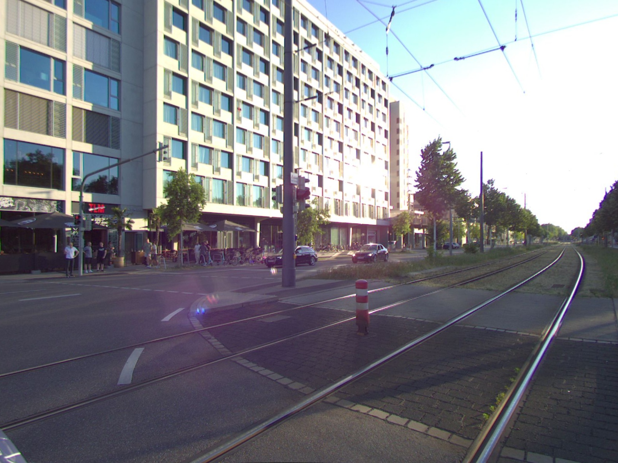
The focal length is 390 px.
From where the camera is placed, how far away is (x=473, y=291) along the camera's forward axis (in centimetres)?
1131

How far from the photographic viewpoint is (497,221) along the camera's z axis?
41.5 meters

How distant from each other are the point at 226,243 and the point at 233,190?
5821 mm

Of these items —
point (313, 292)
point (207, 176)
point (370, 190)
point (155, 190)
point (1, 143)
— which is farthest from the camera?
point (370, 190)

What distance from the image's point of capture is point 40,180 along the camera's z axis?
7008 cm

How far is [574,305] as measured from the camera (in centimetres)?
893

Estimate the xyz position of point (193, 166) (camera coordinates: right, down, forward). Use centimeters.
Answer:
(-1055, -578, 3459)

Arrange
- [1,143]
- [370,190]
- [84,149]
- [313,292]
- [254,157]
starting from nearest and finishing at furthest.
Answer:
[313,292] < [1,143] < [84,149] < [254,157] < [370,190]

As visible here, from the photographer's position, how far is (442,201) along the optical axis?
80.3ft

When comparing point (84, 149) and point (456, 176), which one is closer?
point (456, 176)

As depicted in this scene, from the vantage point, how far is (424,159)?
25457 millimetres

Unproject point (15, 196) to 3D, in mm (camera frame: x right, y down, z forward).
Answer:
(-19449, -2284, 24446)

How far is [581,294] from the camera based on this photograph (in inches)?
425

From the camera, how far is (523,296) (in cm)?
1041

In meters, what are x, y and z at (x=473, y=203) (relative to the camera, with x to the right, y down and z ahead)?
(13.97, -2.31, 33.74)

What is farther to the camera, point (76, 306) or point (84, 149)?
point (84, 149)

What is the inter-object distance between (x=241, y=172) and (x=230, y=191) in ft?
8.50

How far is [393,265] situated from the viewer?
1888 cm

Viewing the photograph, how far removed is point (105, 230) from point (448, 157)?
26083 mm

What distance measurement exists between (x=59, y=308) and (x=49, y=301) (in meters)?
1.58

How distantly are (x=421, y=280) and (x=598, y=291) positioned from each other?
16.6 feet

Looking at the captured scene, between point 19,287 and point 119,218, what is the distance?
35.2 ft

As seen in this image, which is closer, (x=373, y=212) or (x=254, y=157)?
(x=254, y=157)
